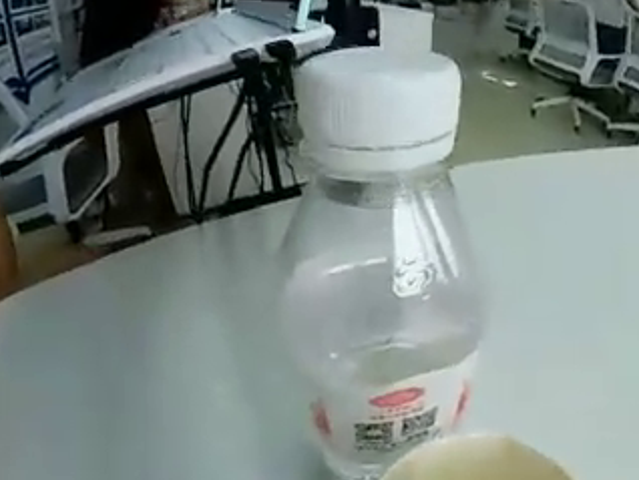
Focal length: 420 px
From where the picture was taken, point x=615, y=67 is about 206 cm away.
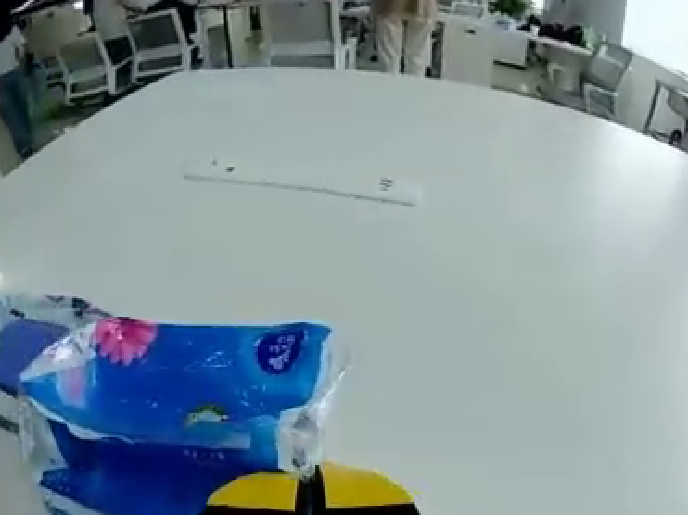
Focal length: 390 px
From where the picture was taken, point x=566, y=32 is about 257 cm away.
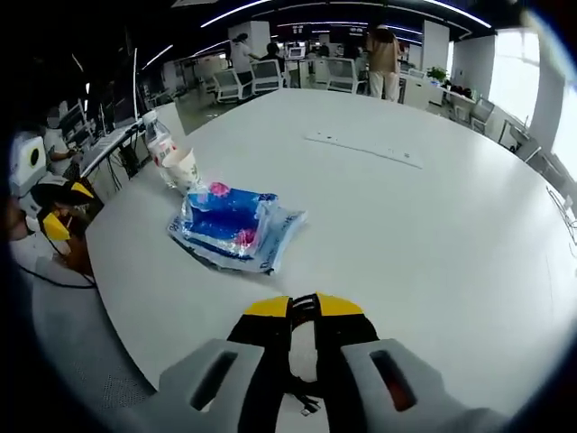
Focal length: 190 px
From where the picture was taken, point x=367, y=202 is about 29 cm away.
